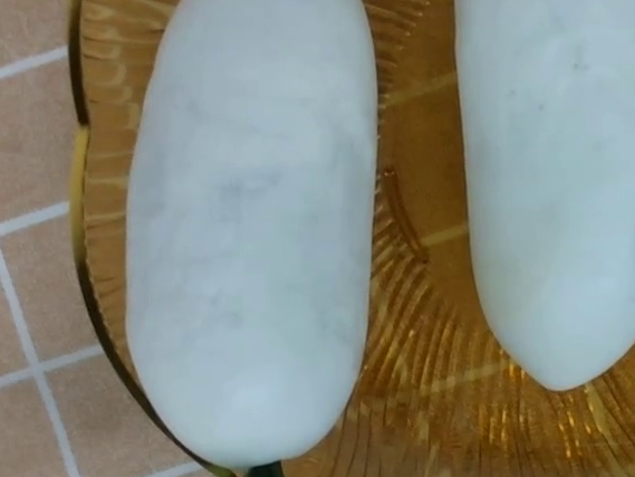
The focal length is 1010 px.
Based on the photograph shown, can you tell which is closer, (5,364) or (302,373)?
(302,373)

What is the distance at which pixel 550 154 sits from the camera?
20.9 cm

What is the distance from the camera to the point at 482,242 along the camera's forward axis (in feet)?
0.74

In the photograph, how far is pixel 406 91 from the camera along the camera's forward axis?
26.9 cm

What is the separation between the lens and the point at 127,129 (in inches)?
9.80

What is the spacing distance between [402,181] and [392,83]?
2.6cm

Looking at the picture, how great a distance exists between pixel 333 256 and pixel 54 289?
3.93 inches

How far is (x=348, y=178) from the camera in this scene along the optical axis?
8.94 inches

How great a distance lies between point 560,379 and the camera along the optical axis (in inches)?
9.00

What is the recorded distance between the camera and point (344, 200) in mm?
225

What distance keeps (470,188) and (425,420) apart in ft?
0.24

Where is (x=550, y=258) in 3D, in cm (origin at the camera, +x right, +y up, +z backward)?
(5.0, -0.4, -21.3)

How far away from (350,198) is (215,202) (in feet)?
0.10

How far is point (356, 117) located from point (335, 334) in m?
0.05

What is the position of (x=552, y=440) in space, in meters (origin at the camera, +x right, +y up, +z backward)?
(0.062, -0.054, -0.259)

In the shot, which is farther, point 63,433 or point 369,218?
point 63,433

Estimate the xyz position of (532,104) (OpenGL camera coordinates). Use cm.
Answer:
(4.5, 2.8, -20.9)

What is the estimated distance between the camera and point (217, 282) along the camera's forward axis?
0.707ft

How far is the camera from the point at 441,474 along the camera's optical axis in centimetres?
26.0
